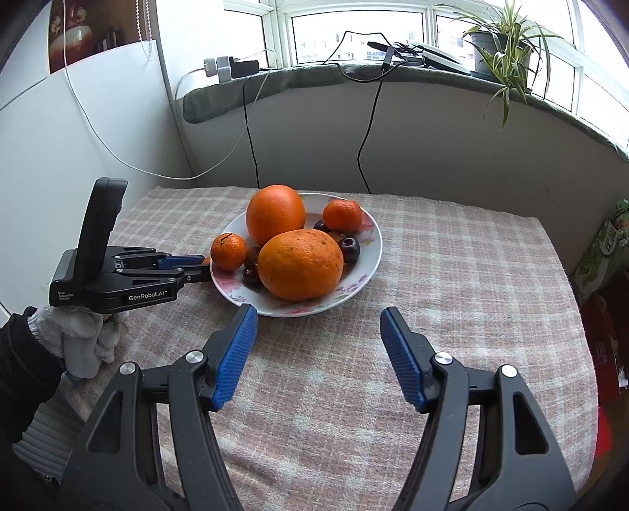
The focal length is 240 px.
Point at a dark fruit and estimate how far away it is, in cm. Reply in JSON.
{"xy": [350, 247], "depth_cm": 22.6}
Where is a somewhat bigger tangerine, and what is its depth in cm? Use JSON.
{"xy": [300, 265], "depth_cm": 18.0}
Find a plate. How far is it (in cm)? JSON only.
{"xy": [357, 274], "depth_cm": 21.7}
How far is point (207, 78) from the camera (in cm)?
53.0
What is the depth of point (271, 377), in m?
0.173
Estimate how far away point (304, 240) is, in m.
0.192
